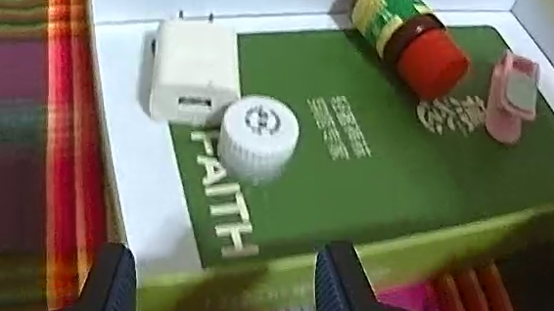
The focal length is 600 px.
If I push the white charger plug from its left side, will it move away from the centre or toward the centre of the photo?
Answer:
toward the centre
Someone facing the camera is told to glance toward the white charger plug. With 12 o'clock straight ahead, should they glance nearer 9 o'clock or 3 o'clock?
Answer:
3 o'clock
